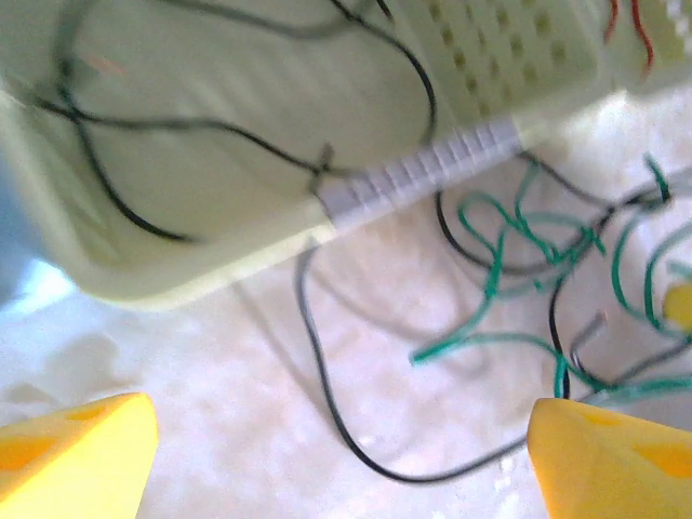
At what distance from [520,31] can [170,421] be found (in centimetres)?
23.2

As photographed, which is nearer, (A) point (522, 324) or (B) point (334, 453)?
(B) point (334, 453)

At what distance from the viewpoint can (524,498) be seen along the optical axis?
0.223m

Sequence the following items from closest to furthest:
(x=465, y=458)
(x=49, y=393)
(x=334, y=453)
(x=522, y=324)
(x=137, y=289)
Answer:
(x=137, y=289) → (x=49, y=393) → (x=334, y=453) → (x=465, y=458) → (x=522, y=324)

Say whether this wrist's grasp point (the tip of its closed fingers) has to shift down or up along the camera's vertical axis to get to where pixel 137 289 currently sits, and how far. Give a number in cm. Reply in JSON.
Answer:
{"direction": "up", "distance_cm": 2.8}

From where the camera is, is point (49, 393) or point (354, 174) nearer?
point (49, 393)

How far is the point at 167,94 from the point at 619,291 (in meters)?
0.286

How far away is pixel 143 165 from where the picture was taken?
0.182m

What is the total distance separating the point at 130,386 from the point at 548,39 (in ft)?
0.757

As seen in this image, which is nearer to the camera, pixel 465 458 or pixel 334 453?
pixel 334 453

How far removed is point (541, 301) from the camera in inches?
9.79

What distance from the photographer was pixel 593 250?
0.270 m

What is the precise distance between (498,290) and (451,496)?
11.1 cm

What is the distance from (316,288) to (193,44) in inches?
5.07

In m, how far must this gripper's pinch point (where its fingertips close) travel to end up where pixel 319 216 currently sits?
0.053

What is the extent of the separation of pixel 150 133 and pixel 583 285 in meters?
0.256

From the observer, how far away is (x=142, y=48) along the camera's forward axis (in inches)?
7.50

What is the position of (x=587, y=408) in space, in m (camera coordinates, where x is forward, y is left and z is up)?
(0.084, -0.050, -0.029)

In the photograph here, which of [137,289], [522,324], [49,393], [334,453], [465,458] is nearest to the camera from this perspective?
[137,289]

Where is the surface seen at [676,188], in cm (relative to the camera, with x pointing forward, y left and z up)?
(30.9, -24.8, 5.5)

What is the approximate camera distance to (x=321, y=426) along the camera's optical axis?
194mm

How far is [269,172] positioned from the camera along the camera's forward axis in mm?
202

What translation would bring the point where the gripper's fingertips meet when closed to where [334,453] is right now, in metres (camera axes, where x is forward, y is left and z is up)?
(0.100, 0.003, -0.053)

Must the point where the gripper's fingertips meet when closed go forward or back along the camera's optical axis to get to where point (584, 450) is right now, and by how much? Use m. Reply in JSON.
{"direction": "back", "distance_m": 0.018}

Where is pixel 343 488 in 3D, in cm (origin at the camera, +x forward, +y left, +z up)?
(19.2, -0.2, -10.2)

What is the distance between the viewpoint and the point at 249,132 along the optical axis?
0.660 ft

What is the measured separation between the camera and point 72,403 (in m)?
0.163
